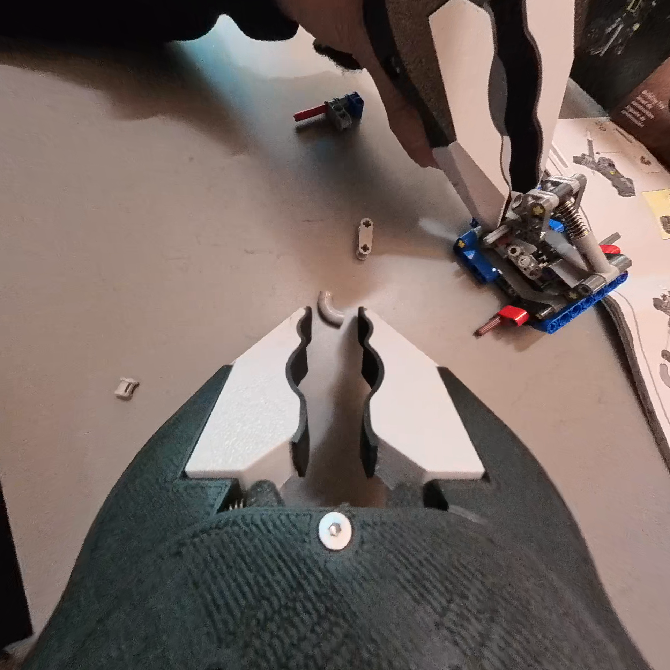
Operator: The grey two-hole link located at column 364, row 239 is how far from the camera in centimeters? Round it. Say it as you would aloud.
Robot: sixteen centimetres
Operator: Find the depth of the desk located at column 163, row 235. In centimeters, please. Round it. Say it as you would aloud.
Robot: sixteen centimetres
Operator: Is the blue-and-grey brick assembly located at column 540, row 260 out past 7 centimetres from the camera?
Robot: yep
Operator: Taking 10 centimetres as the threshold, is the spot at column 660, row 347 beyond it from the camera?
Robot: yep
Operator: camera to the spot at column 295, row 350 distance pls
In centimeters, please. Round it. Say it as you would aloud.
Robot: ten centimetres
